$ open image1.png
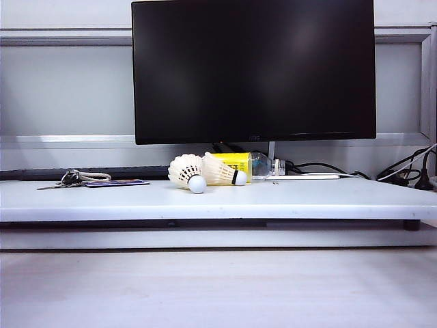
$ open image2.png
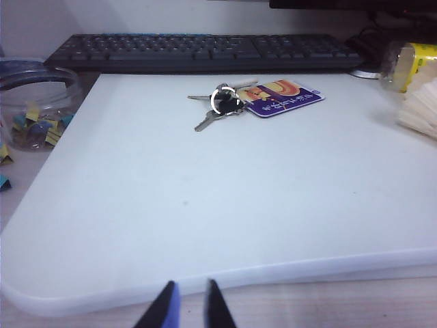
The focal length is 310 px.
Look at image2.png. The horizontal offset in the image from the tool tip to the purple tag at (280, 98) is 75 millimetres to the right.
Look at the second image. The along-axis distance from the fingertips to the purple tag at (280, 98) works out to 310 millimetres.
